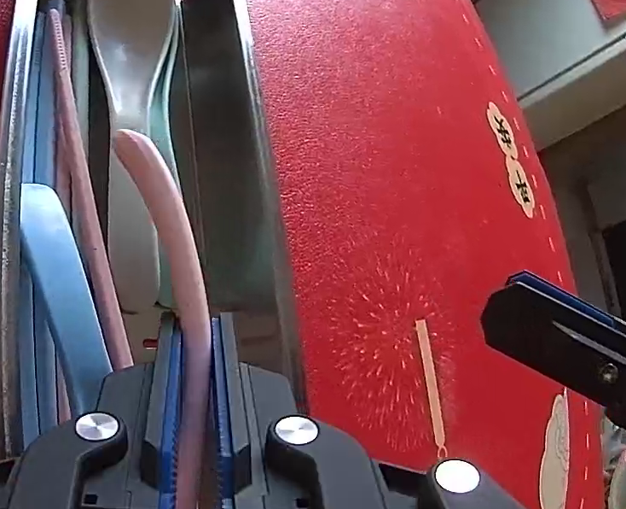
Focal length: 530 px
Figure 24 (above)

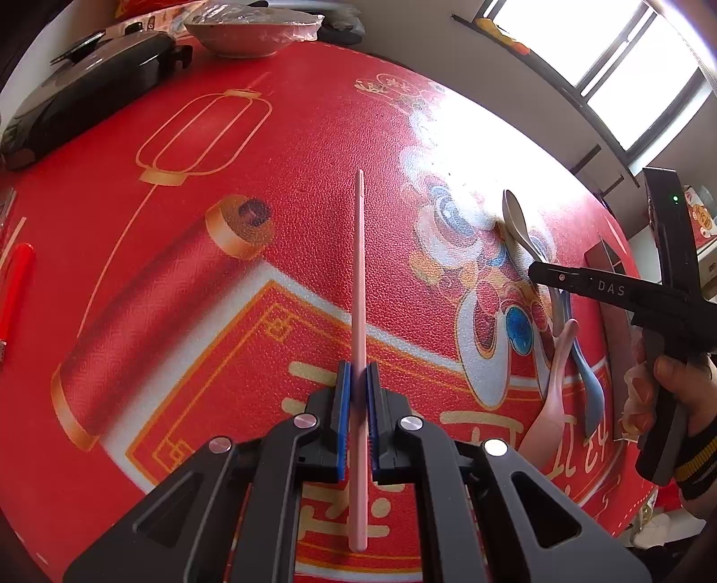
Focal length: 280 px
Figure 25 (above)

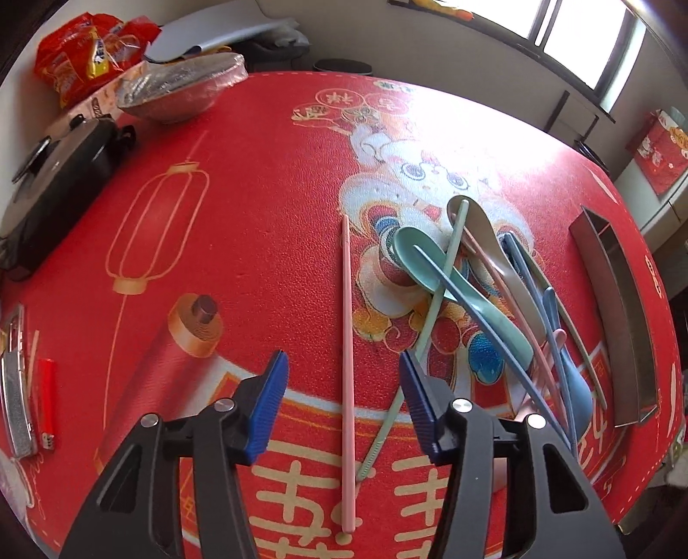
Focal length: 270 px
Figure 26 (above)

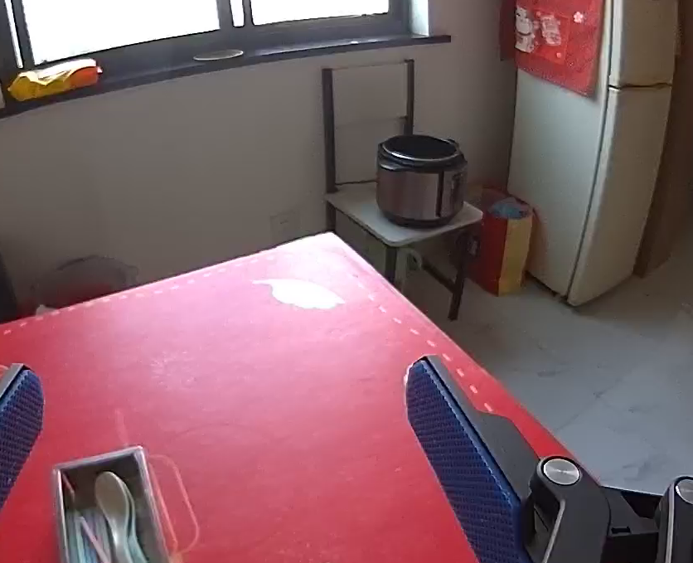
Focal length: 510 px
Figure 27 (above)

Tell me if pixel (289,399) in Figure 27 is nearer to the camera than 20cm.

no

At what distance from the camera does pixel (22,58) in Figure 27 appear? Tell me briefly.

Roughly 110.8cm.

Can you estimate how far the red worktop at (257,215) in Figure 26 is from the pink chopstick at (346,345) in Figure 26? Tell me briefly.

Around 12.5cm, point to point.

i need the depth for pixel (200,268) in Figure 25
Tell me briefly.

Close to 12.7cm.

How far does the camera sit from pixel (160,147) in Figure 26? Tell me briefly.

24.8cm or so.

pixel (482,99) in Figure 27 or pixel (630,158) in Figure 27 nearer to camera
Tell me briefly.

Should be pixel (630,158) in Figure 27.

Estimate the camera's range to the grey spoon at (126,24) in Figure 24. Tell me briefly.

18.2cm.

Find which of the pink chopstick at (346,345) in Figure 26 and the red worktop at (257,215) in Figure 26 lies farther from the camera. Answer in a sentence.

The red worktop, it's more distant.

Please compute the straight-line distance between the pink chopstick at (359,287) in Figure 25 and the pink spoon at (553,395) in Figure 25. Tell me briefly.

Around 17.0cm, point to point.

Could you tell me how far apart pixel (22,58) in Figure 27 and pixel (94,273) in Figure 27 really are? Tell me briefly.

Estimated: 66.8cm.

